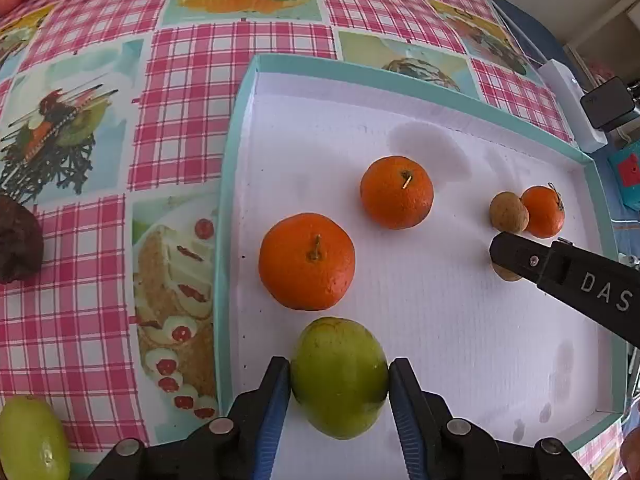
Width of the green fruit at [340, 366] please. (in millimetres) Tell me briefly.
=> 37 mm or so.
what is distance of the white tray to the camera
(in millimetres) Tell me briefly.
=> Its depth is about 176 mm.
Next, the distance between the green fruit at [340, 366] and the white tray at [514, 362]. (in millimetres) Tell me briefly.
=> 134 mm
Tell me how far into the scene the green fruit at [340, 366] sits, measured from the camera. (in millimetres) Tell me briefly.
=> 106 mm from the camera.
